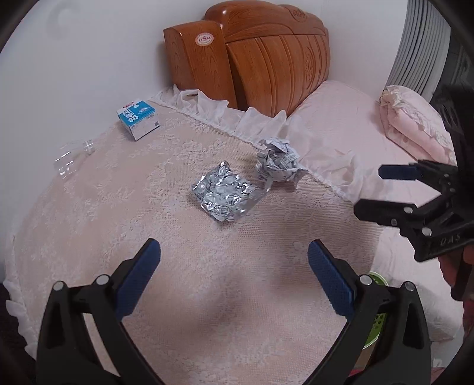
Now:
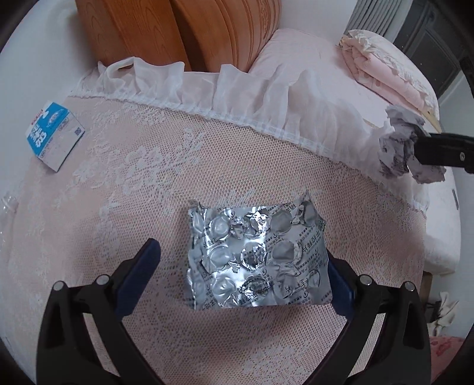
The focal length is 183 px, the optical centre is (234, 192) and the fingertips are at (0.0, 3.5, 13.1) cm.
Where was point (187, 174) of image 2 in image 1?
[211, 157]
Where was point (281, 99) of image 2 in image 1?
[274, 131]
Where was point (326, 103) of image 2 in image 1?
[301, 134]
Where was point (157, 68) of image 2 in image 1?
[211, 101]
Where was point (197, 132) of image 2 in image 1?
[222, 140]
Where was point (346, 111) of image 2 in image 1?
[317, 141]
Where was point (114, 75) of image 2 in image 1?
[184, 98]
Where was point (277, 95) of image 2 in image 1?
[272, 129]
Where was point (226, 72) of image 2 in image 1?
[249, 112]
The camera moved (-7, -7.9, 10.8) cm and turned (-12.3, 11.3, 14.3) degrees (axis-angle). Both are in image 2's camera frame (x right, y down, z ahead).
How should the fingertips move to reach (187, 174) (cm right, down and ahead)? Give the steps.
In image 1: (211, 157)
Lens distortion: small
With the camera's turn undone = (211, 157) rotated by (12.3, -11.3, -14.3) degrees = (156, 124)
Disparity in y = 124 - 174 = -50 px
Pixels from centre = 124 - 192 = -68 px
Depth = (focal length * move down - pixels from centre * move ahead) / disparity = (183 * (-7.9) - (-68) * 10.8) / (-50) = (-1445.7 - (-734.4)) / (-50) = -711.3 / (-50) = 14.2 cm
Right of the camera ≈ -3.8 cm
Down from the camera ≈ -1.5 cm
Offset = (right, down, depth) - fingertips = (-3.8, -1.5, 14.2) - (0.0, 3.5, 13.1) = (-3.8, -5.0, 1.1) cm
Between the fingers? no
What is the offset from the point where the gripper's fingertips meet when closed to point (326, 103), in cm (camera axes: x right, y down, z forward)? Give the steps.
In image 1: (301, 134)
Lens distortion: too large to triangulate
Depth ≈ 15.5 cm
Right of the camera ≈ 9.5 cm
Down from the camera ≈ -9.2 cm
Offset = (right, down, depth) - fingertips = (9.5, -9.2, 15.5) - (0.0, 3.5, 13.1) = (9.5, -12.7, 2.4) cm
Between the fingers? no
